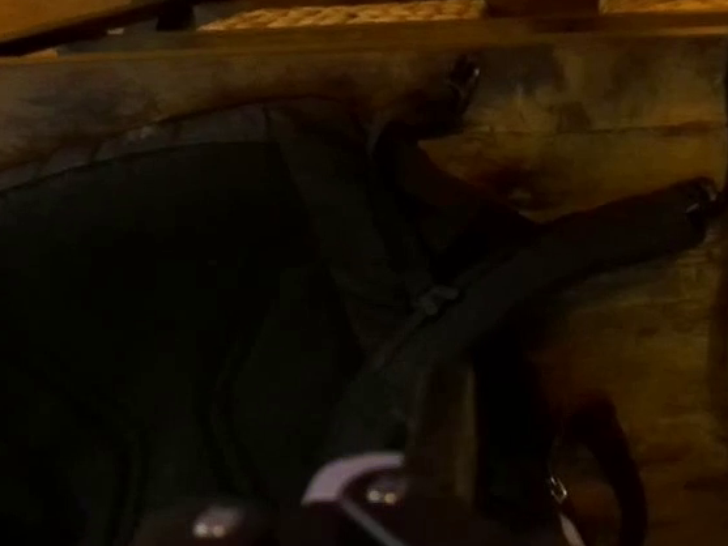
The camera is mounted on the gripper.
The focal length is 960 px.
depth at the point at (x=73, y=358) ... 53.4cm.
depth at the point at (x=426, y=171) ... 51.3cm.
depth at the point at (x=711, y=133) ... 51.8cm.
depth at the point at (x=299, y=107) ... 53.0cm.
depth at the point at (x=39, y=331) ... 53.5cm.
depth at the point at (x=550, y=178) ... 54.5cm.
